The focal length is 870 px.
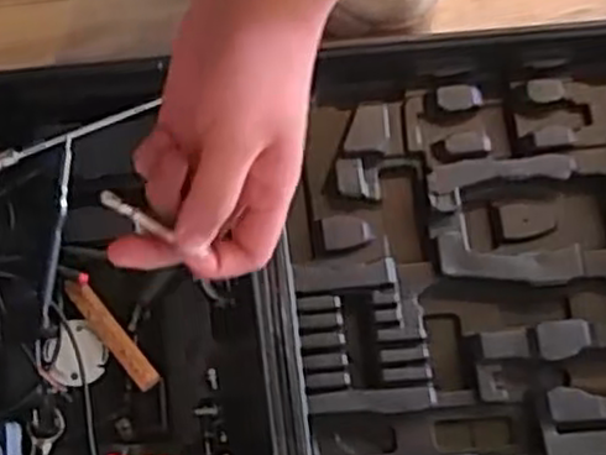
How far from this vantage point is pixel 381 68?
701 millimetres

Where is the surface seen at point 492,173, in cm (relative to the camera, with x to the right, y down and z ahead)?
(13.8, -3.8, 68.0)

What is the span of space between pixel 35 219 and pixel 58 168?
0.133 ft

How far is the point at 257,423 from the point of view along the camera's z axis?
59.5cm

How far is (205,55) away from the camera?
412mm

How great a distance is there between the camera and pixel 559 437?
0.608 metres

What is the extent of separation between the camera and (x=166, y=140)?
450mm

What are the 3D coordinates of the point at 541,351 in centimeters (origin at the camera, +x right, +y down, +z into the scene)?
(16.4, 8.9, 63.2)

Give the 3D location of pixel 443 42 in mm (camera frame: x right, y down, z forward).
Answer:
(104, -139, 706)

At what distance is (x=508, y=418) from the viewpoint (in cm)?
63.2

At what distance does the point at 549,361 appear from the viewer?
0.648 metres

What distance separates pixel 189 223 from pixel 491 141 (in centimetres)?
34.9

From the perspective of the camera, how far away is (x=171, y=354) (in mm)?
597

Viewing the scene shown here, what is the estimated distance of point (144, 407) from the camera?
0.587 metres
